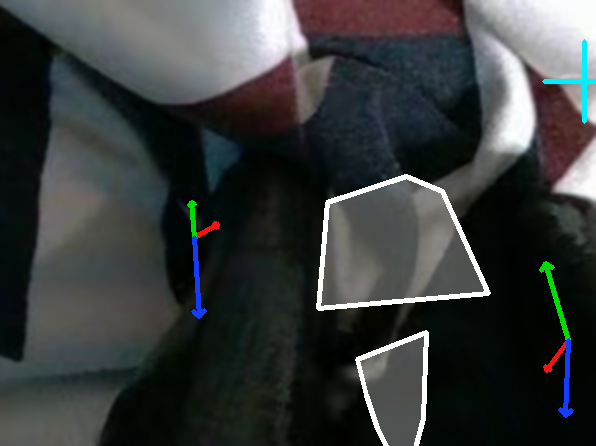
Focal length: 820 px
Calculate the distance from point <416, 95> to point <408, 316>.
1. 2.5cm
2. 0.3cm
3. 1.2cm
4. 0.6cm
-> 1
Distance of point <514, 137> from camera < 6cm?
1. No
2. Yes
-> 1
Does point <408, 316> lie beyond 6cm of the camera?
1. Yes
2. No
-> 1
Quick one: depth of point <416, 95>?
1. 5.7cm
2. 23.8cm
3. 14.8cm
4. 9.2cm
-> 4
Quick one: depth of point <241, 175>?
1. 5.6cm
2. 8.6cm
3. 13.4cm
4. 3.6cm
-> 2
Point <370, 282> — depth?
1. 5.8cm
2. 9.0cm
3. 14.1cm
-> 2
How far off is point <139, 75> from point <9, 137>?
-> 1.8cm
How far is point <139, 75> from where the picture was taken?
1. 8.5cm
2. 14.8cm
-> 1
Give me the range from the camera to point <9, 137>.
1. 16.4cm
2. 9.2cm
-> 2
